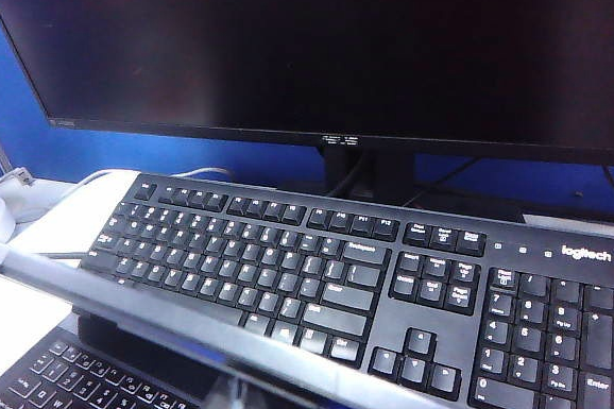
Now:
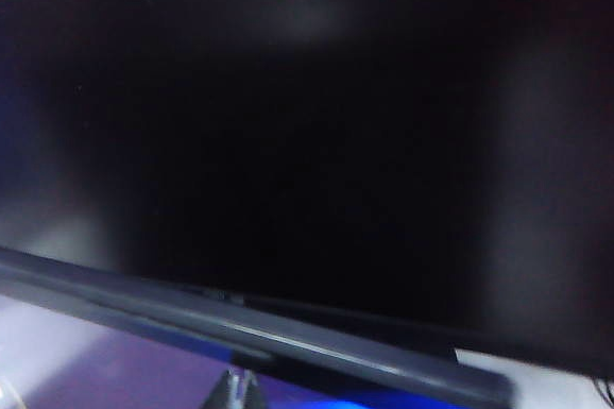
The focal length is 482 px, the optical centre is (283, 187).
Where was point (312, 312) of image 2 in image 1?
[415, 143]
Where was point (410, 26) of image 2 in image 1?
out of view
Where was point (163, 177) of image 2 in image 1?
[297, 28]
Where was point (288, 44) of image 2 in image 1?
out of view
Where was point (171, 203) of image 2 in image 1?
[302, 52]
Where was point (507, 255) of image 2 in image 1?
[593, 65]
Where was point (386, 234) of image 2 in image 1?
[491, 58]
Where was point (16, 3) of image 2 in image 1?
out of view
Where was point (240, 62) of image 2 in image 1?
out of view
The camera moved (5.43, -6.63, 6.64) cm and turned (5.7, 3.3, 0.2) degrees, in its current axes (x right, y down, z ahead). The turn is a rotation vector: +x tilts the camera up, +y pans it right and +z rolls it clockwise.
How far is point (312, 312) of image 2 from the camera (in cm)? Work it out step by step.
In image 1: (415, 143)
Lens distortion: small
Corrected for the turn = (415, 143) rotated by (-5.7, -3.3, -0.2) degrees = (385, 191)
Parallax in y = 191 - 312 = -121 px
Pixels from centre = 191 - 187 = 4 px
Depth = (focal length × move down - pixels from centre × move ahead) / parallax = (482 × (-6.63) - 4 × 6.64) / (-121) = (-3195.66 - 26.56) / (-121) = -3222.22 / (-121) = 26.6 cm
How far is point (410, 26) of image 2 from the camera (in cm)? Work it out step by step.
In image 1: out of view, so can't triangulate
Estimated depth ≈ 16.8 cm
